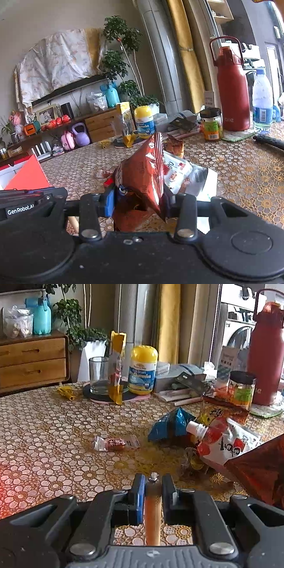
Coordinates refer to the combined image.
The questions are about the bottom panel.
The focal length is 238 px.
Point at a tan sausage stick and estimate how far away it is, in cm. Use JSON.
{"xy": [153, 513], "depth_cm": 12.8}
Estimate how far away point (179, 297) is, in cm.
150.4
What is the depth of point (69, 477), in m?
0.29
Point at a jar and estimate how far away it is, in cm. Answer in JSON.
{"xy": [242, 390], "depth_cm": 48.1}
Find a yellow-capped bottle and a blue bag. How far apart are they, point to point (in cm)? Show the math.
Yellow-capped bottle: at (144, 370), depth: about 51.2 cm
Blue bag: at (171, 427), depth: about 37.1 cm
Gap across the image: about 13.1 cm
Depth gap = 51.2 - 37.1 = 14.1 cm
Distance = sqrt(gap across the image^2 + depth gap^2) = sqrt(13.1^2 + 14.1^2) = 19.2 cm
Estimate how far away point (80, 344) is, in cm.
147.9
